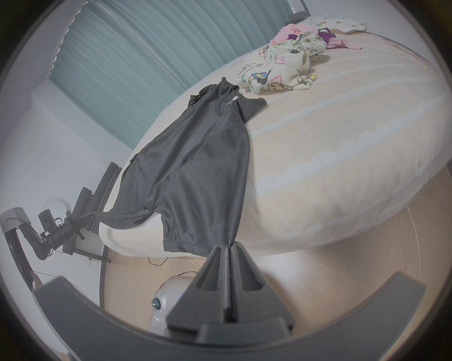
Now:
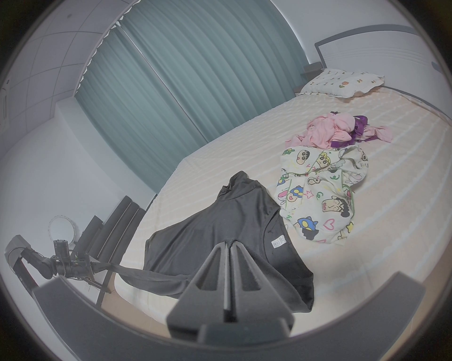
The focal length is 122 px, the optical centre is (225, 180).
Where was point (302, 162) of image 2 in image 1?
[263, 56]
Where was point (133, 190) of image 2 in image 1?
[117, 154]
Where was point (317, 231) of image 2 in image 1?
[270, 73]
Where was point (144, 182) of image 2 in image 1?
[127, 146]
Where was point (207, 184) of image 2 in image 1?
[181, 110]
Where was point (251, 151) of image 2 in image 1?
[224, 75]
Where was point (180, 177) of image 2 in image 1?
[159, 121]
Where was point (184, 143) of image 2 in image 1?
[164, 96]
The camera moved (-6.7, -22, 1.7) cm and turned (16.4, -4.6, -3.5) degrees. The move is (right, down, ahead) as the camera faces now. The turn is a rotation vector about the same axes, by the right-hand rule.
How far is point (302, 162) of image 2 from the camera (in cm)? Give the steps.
Same point in image 1: (263, 56)
Lens distortion: too large to triangulate
Depth ≈ 31.3 cm
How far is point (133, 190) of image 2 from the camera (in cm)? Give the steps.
Same point in image 1: (117, 154)
Lens distortion: too large to triangulate
Depth ≈ 202.7 cm
